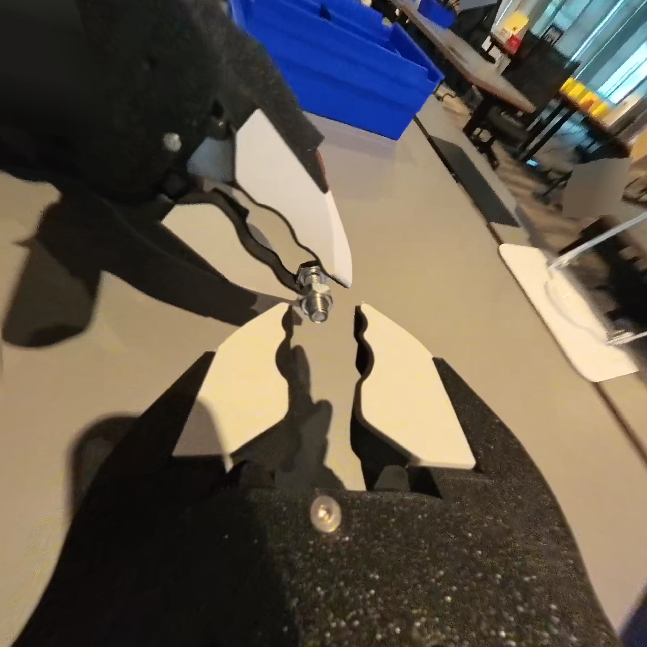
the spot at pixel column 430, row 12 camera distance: 241 centimetres
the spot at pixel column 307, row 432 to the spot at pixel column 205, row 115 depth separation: 8 centimetres
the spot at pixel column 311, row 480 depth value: 17 centimetres
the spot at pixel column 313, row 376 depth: 20 centimetres
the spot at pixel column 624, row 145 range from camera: 273 centimetres
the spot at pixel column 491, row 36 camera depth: 370 centimetres
